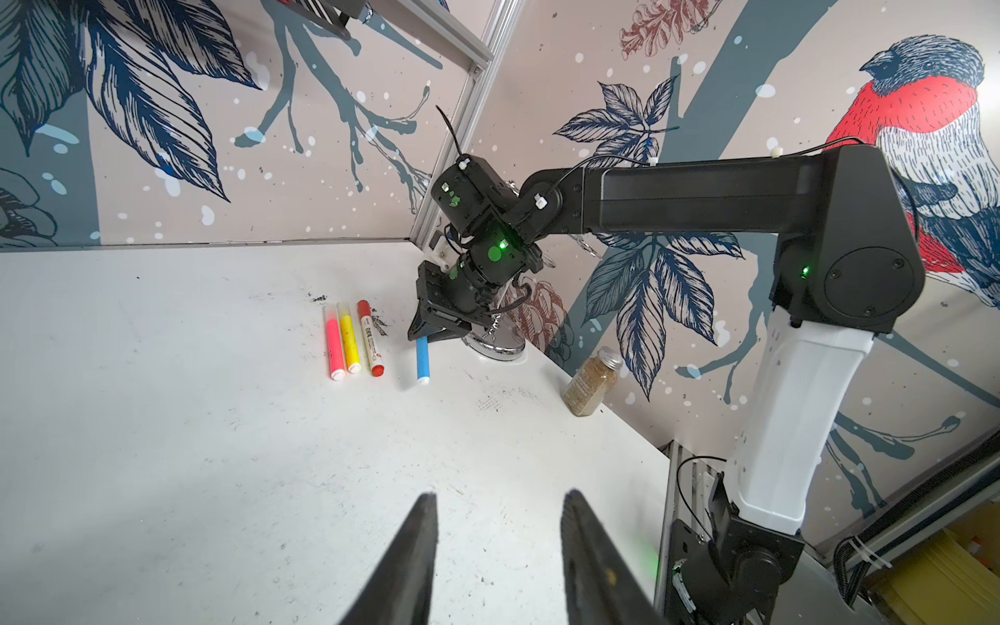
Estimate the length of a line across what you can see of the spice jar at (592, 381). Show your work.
Physical size: about 12.2 cm
Endpoints: (572, 411), (614, 350)
Apparent size = sqrt((614 - 572)^2 + (411 - 350)^2) = 74 px
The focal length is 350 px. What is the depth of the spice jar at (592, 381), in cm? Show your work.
Distance from the camera = focal length * physical size / apparent size = 350 * 12.2 / 74 = 57.7 cm
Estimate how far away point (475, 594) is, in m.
0.311
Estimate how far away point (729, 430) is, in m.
0.647
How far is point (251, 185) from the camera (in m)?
0.555
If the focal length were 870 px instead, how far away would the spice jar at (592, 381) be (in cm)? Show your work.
Distance from the camera = focal length * physical size / apparent size = 870 * 12.2 / 74 = 143.4 cm
